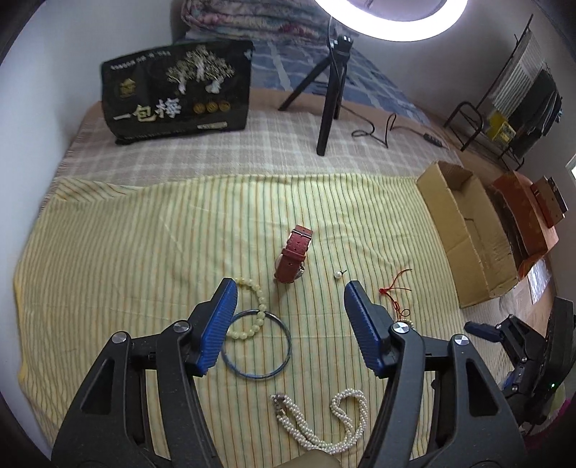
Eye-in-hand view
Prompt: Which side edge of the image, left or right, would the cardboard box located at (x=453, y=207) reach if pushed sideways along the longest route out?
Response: left

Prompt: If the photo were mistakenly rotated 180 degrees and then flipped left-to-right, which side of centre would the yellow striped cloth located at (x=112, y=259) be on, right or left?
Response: left

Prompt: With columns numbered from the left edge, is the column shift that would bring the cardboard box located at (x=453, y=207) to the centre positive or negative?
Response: negative

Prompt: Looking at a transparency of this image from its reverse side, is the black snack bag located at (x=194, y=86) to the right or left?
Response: right

